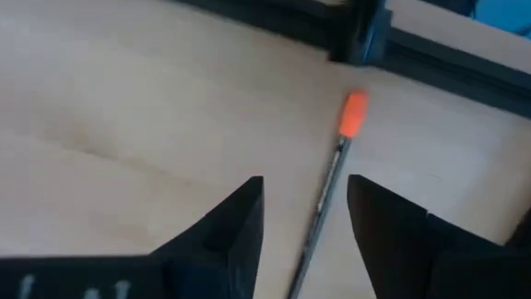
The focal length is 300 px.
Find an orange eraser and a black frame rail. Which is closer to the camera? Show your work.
Orange eraser: pixel (357, 101), depth ~ 16.3 cm
Black frame rail: pixel (347, 29), depth ~ 13.2 cm
Compare the depths: 13.2 < 16.3
Closer to the camera: black frame rail
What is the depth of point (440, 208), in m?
0.190
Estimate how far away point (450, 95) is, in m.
0.166
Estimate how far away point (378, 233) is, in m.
0.082
